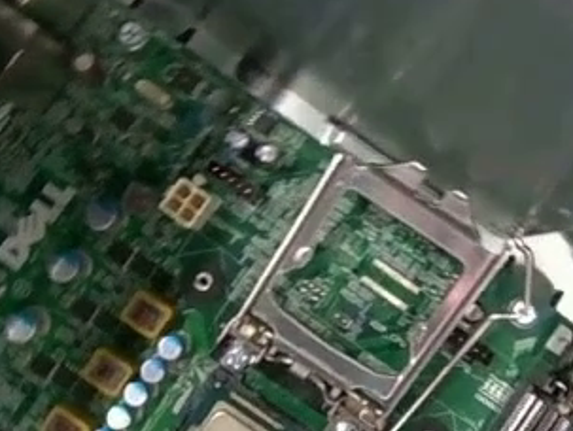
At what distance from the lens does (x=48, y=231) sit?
0.700 ft

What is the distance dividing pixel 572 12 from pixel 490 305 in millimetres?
143

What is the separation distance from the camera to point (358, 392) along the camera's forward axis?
20.0 cm

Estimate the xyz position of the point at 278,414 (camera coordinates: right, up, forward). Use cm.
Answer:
(-0.2, -5.3, 20.2)

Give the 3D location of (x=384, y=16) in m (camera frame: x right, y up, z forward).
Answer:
(0.014, 0.029, 0.108)

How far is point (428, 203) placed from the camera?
18.1 centimetres

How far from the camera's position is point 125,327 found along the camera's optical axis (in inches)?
8.22

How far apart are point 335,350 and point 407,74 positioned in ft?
0.304

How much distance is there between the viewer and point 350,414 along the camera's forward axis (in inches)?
7.91

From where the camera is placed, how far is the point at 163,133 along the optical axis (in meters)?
0.213

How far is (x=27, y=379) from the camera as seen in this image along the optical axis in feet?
0.692

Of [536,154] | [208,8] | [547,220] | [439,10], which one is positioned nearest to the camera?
[439,10]

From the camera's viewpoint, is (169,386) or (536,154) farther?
(169,386)

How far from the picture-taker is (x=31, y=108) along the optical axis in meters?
0.215

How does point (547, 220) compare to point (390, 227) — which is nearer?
point (547, 220)

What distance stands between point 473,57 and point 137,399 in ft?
0.452

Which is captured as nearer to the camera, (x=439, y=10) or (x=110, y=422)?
(x=439, y=10)

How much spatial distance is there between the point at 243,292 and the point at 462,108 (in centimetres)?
10.2

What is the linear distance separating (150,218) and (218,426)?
0.059 m

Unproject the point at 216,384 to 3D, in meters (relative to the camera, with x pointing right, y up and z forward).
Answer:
(-0.018, -0.045, 0.203)

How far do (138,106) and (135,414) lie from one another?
84 mm

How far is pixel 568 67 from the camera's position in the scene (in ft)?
0.265

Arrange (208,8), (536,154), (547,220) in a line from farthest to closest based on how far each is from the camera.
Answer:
(208,8), (547,220), (536,154)
